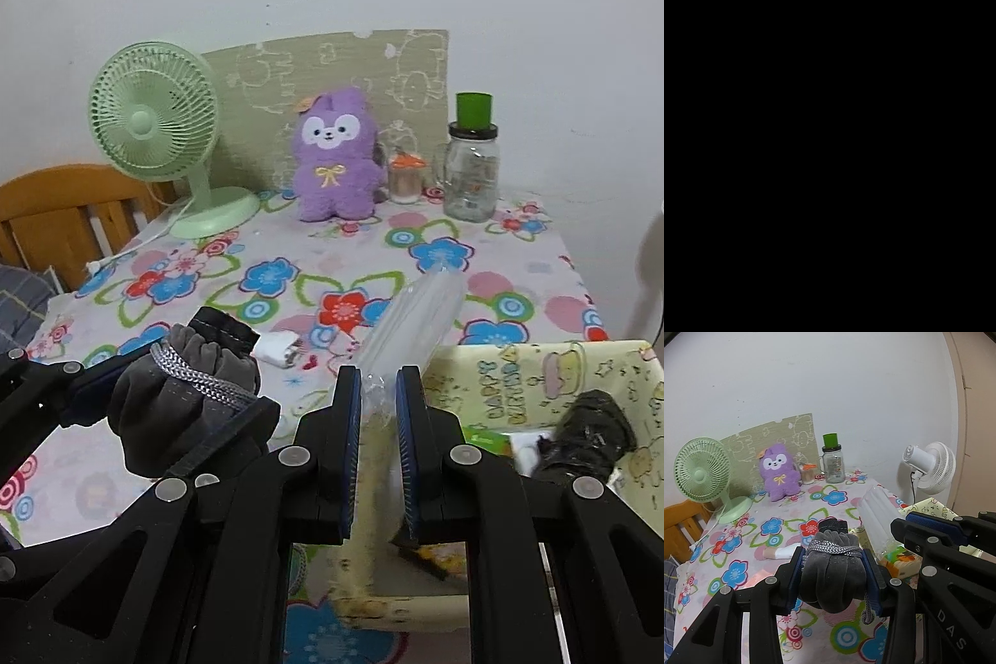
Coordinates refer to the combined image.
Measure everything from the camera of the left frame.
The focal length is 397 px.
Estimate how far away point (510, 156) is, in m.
0.66
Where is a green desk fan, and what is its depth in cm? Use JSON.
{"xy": [154, 128], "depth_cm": 45.4}
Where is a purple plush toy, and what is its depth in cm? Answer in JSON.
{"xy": [337, 166], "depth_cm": 57.6}
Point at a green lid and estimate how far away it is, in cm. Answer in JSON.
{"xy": [473, 111], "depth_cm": 49.9}
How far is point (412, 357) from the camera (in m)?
0.15
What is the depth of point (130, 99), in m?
0.43
